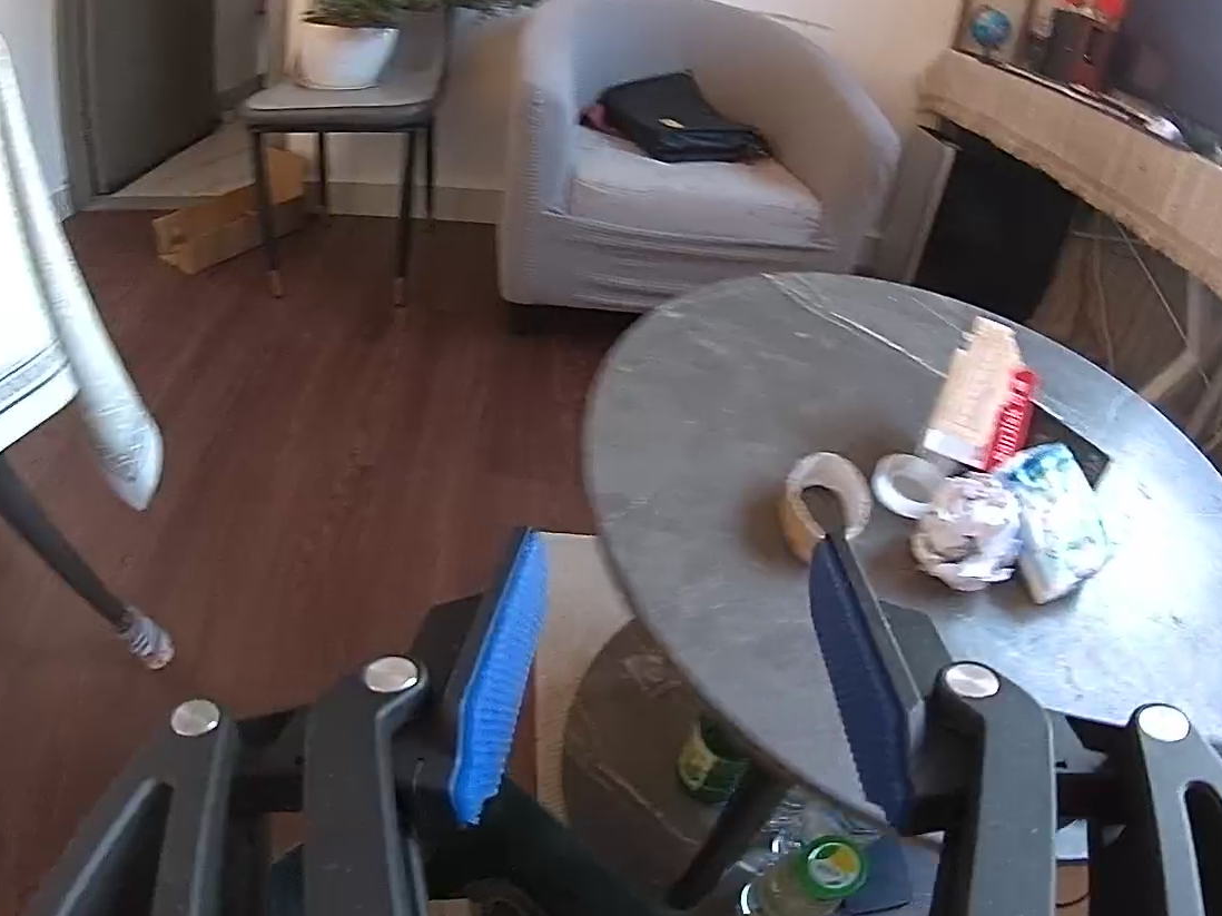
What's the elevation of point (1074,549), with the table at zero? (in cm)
2.5 cm
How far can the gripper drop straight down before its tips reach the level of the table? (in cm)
12.9 cm
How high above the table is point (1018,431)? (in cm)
4.0 cm
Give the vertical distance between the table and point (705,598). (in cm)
0.0 cm
